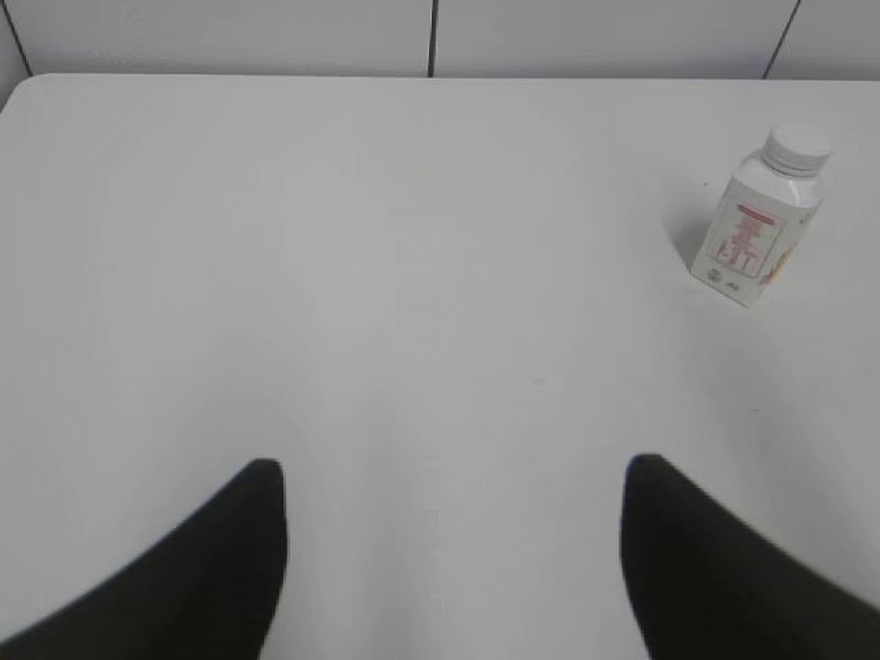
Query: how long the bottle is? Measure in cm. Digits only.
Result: 12.0
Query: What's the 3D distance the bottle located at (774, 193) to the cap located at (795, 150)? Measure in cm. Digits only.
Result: 2.6
